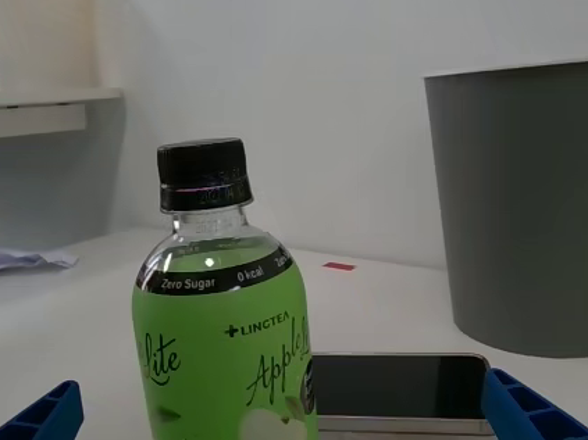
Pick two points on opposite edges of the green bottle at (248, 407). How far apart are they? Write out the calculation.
Real size ≈ 5.9 cm
Edges: (149, 417), (315, 401)
Size in pixels = √((315 − 149)² + (417 − 401)²) = 167 px
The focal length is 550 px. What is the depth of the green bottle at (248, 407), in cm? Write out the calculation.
Depth = focal length × real size / size in pixels = 550 × 5.9 / 167 = 19.4 cm
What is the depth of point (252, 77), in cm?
78.0
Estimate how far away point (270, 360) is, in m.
0.18
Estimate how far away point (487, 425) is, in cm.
29.7
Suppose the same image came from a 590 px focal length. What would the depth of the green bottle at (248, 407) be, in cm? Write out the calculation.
Depth = focal length × real size / size in pixels = 590 × 5.9 / 167 = 20.8 cm
